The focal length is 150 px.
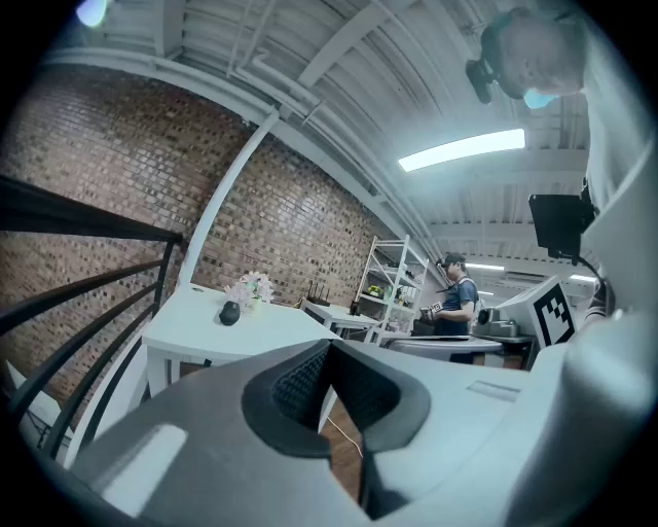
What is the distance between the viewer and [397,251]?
2.364 meters

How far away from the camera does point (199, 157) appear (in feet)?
3.290

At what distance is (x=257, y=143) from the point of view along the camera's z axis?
3.906 feet

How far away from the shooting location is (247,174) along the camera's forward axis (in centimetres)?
129.9

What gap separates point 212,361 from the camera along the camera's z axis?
0.300 meters

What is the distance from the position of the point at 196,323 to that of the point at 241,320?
0.611 feet

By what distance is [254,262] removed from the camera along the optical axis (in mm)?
1432

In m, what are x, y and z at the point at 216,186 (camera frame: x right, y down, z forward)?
(-1.035, -0.683, 1.147)

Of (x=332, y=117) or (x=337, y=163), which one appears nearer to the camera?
(x=332, y=117)

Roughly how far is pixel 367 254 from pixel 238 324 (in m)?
2.140

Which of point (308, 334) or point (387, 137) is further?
point (387, 137)

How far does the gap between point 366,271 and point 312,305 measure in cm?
108.3

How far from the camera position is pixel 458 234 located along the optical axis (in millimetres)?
2475

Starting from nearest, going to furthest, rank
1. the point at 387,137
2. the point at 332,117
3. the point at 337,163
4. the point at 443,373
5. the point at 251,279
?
1. the point at 443,373
2. the point at 251,279
3. the point at 332,117
4. the point at 387,137
5. the point at 337,163

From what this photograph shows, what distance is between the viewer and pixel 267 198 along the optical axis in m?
1.449

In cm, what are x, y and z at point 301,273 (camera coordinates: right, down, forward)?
(-32.0, 13.6, 174.8)

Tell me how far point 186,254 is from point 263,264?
0.704m

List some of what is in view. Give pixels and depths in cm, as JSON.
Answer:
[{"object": "case", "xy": [230, 314], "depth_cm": 47.2}]
